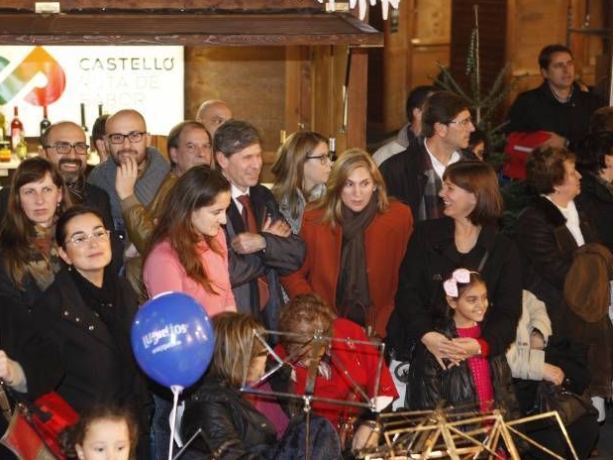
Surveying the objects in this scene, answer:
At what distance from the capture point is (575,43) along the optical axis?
46.1 feet

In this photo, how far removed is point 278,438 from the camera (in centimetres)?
502

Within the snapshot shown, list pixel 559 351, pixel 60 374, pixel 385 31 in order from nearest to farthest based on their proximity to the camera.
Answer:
1. pixel 60 374
2. pixel 559 351
3. pixel 385 31

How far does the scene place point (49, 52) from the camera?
9244mm

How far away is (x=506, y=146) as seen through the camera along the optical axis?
9380 millimetres

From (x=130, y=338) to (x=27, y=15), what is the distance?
3.03 m

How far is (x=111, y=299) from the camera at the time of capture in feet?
17.1

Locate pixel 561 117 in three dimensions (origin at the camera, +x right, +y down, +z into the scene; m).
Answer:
(2.01, -0.88, 9.45)

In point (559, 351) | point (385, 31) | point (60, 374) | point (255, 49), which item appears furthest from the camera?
point (385, 31)

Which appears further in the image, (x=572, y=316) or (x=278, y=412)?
(x=572, y=316)

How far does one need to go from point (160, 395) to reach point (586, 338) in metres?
2.43

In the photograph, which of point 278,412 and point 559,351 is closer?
point 278,412

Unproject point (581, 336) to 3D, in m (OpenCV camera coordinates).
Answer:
(1.51, 0.58, 6.59)

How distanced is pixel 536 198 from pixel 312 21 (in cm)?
179

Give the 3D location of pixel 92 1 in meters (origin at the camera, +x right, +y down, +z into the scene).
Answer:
(-1.37, -1.46, 7.66)

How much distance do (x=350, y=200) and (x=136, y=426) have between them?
2.22m

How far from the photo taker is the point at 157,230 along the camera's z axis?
573cm

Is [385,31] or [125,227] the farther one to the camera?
[385,31]

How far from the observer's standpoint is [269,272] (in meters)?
6.39

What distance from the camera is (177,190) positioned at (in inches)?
222

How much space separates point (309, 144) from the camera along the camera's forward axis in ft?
22.2

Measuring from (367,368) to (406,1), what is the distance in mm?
9773

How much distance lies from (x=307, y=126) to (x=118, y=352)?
4621 millimetres
